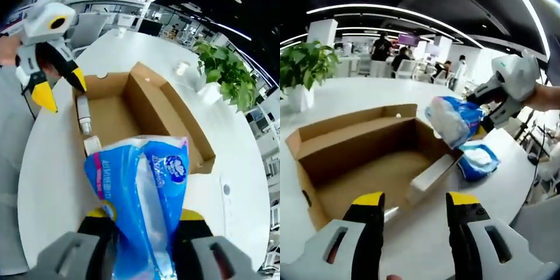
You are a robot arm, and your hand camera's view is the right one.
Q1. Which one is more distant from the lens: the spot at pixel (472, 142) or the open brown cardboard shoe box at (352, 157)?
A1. The spot at pixel (472, 142) is farther.

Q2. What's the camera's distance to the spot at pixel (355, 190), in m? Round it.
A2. Estimated at 0.21 m.

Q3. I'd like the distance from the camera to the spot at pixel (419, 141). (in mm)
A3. Estimated at 324 mm.

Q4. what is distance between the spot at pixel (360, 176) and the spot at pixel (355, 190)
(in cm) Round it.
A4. 4 cm

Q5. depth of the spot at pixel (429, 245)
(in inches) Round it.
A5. Roughly 6 in from the viewpoint.

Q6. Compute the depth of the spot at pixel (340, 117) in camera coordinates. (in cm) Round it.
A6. It's about 30 cm away.

